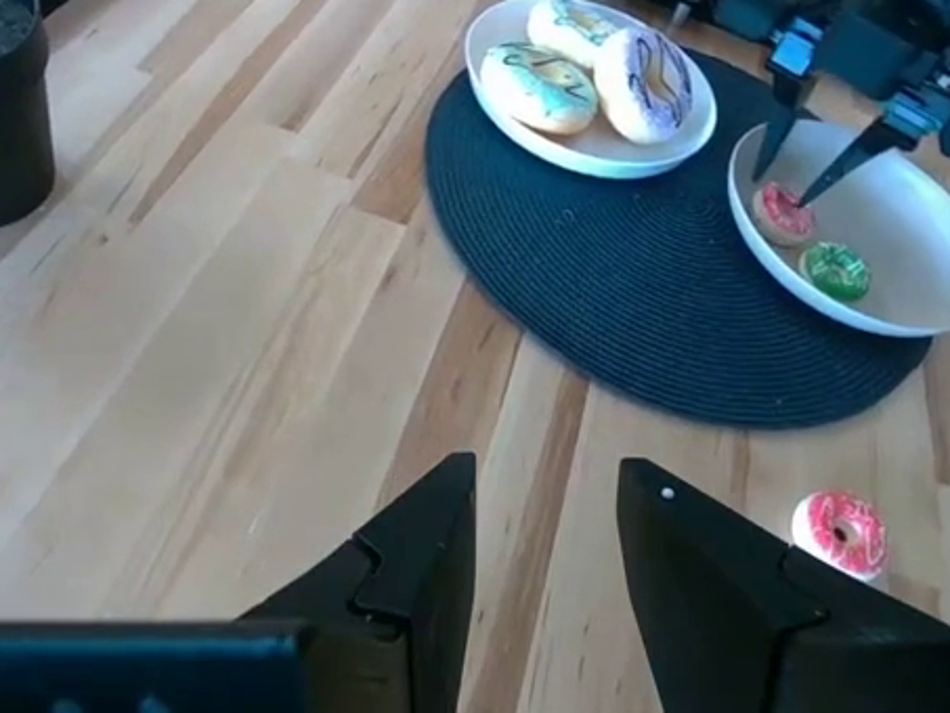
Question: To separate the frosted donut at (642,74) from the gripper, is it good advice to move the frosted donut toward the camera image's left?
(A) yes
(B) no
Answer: (B)

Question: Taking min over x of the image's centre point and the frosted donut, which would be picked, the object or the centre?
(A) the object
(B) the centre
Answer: (B)

